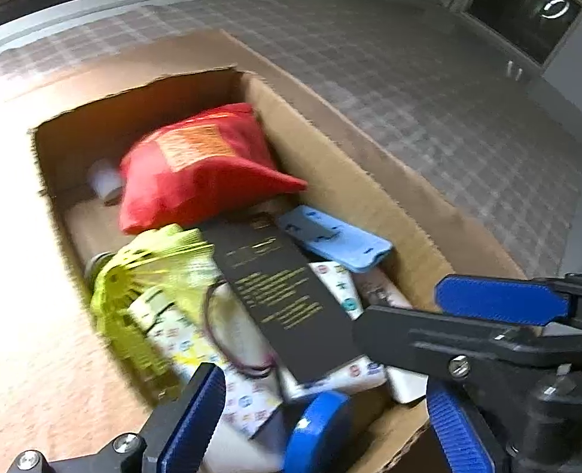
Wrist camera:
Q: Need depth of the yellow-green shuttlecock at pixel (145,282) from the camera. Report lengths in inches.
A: It's about 6.8in away.
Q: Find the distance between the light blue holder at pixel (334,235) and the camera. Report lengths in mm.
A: Its depth is about 230mm.
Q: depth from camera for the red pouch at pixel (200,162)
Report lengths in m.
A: Estimated at 0.191m.
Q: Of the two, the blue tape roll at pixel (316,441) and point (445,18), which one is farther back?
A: Point (445,18) lies farther out.
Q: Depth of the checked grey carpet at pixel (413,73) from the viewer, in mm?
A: Depth: 570mm.
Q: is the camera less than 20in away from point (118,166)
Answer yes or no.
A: yes
